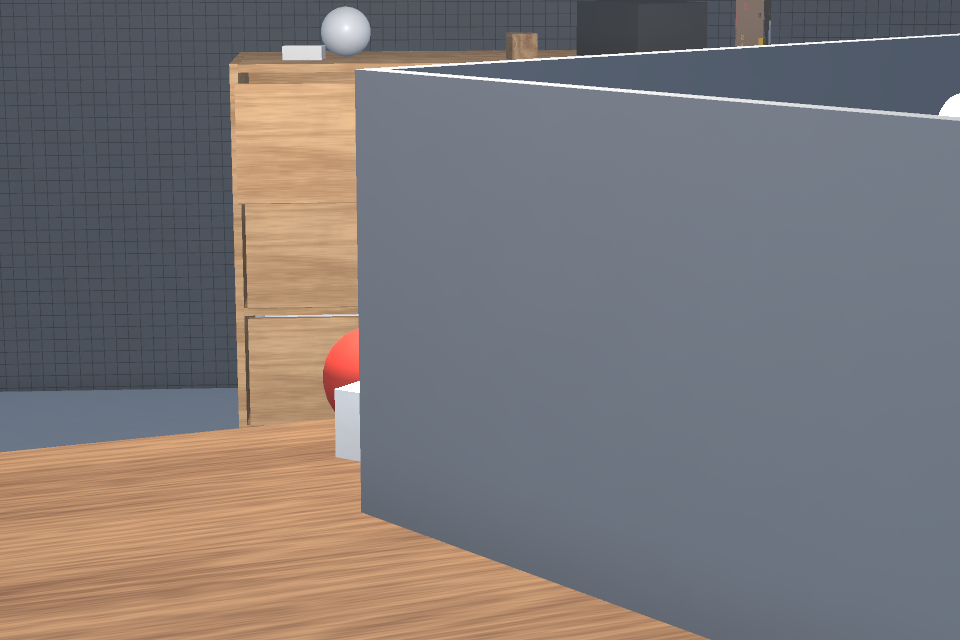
Looking at this photo, would you say the point at (437, 36) is nearer to the camera than the point at (315, 355)?
Options: Yes | No
-> No
Depth to the point at (908, 27), please.
Options: 4.14 m | 2.33 m
-> 4.14 m
Looking at this photo, what's the depth of the point at (731, 57)?
Options: 1.08 m | 0.50 m
-> 1.08 m
From the camera's point of view, which is nearer: the point at (780, 585) or the point at (236, 69)?
Options: the point at (780, 585) | the point at (236, 69)
-> the point at (780, 585)
For this image, determine the depth of the point at (792, 206).
Options: 1.37 m | 0.73 m
-> 0.73 m
how far the point at (792, 206) from the point at (780, 585)
Options: 1.05 m | 0.55 m | 0.29 m | 0.15 m
-> 0.15 m
Please give distance of the point at (437, 36) from the point at (731, 57).
Options: 1.95 m | 3.04 m
-> 3.04 m
